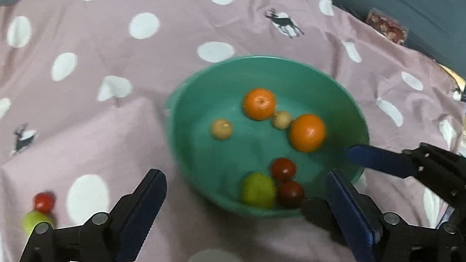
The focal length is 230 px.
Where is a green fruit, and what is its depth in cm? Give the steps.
Pixel: (258, 189)
Opposite edges: (241, 188), (276, 192)
Size in pixels = sqrt((276 - 241)^2 + (192 - 188)^2) = 35 px
True size: about 3.6 cm
Distance = focal length * true size / size in pixels = 230 * 3.6 / 35 = 23.7 cm
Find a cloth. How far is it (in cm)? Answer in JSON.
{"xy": [118, 3], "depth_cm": 42.6}
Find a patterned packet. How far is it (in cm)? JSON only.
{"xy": [386, 27], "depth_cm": 50.5}
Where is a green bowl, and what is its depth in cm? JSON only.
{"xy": [323, 81], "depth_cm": 28.0}
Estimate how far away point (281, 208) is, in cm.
22.5
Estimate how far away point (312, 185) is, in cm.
25.4
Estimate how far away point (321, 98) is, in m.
0.291
